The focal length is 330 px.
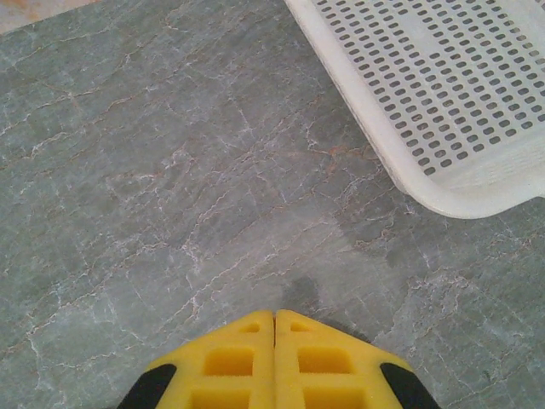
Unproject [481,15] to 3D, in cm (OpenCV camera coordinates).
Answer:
(19.7, -17.8, 31.6)

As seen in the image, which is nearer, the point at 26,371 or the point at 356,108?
the point at 356,108

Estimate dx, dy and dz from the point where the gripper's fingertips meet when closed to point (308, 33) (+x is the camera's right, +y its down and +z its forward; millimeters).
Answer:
(20, -141, 115)

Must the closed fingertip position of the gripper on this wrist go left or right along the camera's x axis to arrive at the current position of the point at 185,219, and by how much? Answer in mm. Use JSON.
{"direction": "left", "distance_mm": 79}

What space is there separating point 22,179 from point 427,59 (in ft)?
1.290

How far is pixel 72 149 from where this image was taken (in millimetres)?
314

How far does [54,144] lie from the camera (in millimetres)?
317

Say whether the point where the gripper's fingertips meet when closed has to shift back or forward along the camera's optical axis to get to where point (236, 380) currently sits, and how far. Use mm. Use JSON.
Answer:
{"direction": "back", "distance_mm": 33}

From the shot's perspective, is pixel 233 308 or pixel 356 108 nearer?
pixel 356 108

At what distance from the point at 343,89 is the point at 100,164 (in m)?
0.234

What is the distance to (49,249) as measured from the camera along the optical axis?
0.949 feet

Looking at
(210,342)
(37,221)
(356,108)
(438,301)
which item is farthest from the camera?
(37,221)

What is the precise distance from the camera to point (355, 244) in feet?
0.892

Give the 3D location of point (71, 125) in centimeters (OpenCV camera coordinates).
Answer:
(-19.9, -7.4, 32.1)

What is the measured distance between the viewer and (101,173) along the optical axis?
305 millimetres

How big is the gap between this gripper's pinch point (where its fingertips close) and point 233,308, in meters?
0.182

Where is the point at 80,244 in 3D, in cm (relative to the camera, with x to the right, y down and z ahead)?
(-17.1, 3.7, 28.9)

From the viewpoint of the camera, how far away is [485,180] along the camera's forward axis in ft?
0.901

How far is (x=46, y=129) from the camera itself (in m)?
0.322

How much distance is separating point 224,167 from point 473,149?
21.7 cm

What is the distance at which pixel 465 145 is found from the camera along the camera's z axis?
0.283 metres

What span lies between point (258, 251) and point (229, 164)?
8.3 cm

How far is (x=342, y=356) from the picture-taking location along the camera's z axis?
0.229 feet

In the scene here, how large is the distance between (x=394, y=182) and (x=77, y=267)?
0.913 ft

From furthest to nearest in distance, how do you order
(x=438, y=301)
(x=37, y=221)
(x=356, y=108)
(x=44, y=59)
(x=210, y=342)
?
1. (x=44, y=59)
2. (x=37, y=221)
3. (x=438, y=301)
4. (x=356, y=108)
5. (x=210, y=342)

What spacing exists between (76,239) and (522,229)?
14.76 inches
